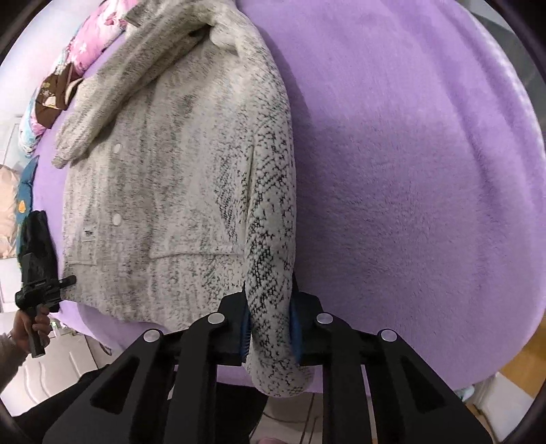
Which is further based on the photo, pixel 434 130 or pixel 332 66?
pixel 332 66

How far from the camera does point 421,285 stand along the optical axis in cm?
12.1

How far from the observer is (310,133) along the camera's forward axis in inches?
5.83

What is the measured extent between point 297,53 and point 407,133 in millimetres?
124

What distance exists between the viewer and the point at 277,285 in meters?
0.094

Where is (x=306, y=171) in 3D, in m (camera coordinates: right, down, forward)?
(0.028, -0.043, 0.150)

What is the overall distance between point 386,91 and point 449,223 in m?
0.112

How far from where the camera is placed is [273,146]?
0.333 ft

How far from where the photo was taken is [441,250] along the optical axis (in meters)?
0.114

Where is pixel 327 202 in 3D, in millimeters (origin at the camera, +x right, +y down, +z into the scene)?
(42, -20, 147)

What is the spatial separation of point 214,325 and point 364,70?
8.14 inches

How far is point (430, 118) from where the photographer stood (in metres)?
0.109

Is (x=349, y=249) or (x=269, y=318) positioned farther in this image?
(x=349, y=249)

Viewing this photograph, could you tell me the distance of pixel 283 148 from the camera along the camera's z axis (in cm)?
10.2

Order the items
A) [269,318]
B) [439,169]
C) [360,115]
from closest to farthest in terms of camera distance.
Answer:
[269,318]
[439,169]
[360,115]

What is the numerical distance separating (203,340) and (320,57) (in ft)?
0.729

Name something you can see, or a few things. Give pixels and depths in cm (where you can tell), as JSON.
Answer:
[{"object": "jacket", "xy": [164, 191]}, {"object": "purple cover", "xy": [410, 171], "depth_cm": 12.2}]

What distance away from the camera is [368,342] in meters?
0.070
